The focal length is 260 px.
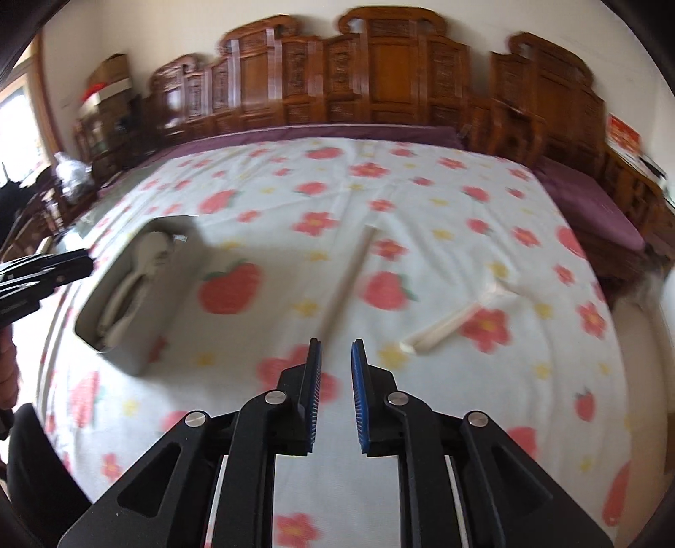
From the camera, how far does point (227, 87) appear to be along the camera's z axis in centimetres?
106.2

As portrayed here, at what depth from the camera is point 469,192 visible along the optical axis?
0.377m

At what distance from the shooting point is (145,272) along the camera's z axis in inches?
11.59

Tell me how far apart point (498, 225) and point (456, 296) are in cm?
16.4

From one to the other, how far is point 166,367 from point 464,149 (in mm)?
1031

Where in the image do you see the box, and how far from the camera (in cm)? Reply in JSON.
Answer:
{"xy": [127, 350], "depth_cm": 18.5}

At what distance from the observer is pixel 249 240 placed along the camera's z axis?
330 millimetres

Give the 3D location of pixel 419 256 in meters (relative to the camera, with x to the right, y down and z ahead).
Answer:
(0.096, -0.032, 0.286)

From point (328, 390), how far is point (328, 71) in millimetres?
1320

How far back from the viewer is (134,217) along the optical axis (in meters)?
0.446

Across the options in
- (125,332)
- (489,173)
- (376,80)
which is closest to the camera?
(125,332)

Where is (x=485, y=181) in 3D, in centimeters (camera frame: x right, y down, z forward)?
(28.2, -19.4, 40.4)

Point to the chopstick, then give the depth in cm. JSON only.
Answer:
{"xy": [348, 283], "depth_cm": 26.8}

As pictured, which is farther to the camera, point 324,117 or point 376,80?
point 324,117

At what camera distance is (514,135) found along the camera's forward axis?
23.91 inches

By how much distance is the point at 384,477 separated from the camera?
0.480ft

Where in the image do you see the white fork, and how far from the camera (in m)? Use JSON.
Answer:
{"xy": [456, 321], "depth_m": 0.227}

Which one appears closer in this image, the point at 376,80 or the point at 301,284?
the point at 301,284

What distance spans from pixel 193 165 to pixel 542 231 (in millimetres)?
820

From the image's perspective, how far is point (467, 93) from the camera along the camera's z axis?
2.670 ft
